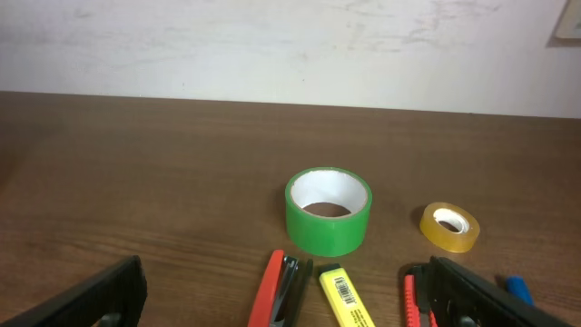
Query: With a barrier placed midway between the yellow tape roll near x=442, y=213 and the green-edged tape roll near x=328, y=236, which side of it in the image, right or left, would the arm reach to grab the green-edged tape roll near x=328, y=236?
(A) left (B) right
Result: A
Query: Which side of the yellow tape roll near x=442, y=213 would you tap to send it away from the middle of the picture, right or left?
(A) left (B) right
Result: A
